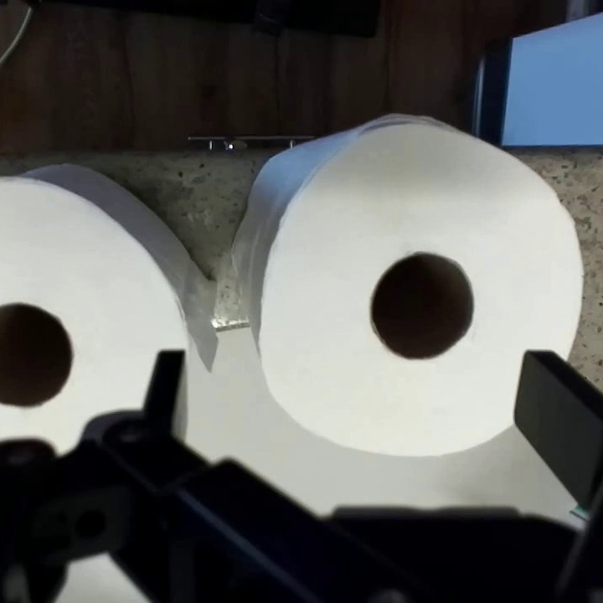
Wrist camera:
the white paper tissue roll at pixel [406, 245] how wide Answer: 12.9 cm
